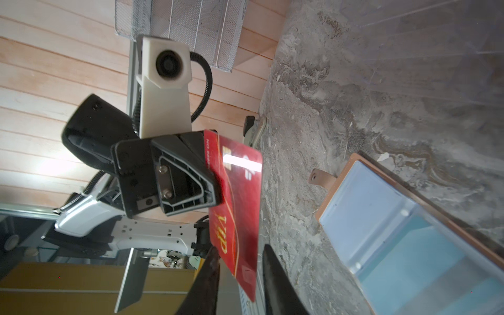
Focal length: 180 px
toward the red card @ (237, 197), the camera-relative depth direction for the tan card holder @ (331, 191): closer
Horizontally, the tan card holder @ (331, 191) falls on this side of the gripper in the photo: right
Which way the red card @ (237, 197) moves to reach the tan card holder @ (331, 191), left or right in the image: right.
